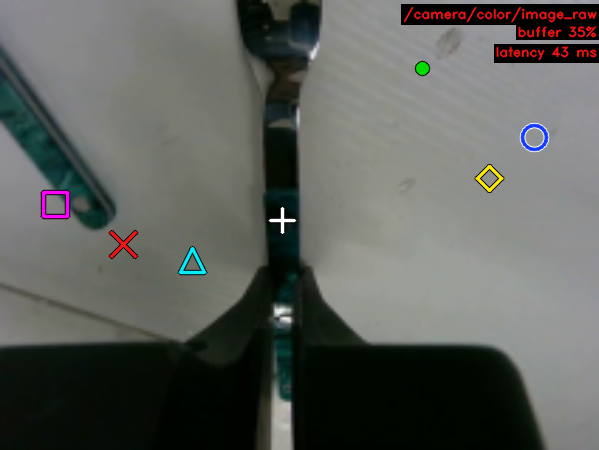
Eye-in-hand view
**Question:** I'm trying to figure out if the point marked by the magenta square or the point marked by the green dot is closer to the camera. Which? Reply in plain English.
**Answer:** Looking at the point marked by the magenta square and the point marked by the green dot, what sits nearer the lens is the point marked by the green dot.

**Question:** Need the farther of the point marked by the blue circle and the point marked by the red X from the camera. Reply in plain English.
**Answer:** Of the point marked by the blue circle and the point marked by the red X, the more remote from the camera is the point marked by the red X.

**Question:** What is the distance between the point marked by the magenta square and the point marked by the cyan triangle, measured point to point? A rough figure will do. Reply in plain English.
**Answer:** The direct distance between the point marked by the magenta square and the point marked by the cyan triangle works out to 6 centimetres.

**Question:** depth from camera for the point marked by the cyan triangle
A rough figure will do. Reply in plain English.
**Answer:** Seen from the camera, the point marked by the cyan triangle lies at a depth of 15 centimetres.

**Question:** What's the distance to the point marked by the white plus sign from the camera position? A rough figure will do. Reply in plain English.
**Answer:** The point marked by the white plus sign has a depth from the camera of 13 centimetres.

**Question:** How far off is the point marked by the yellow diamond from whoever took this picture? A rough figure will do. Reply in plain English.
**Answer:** From the look of it, the point marked by the yellow diamond is 13 centimetres from the camera.

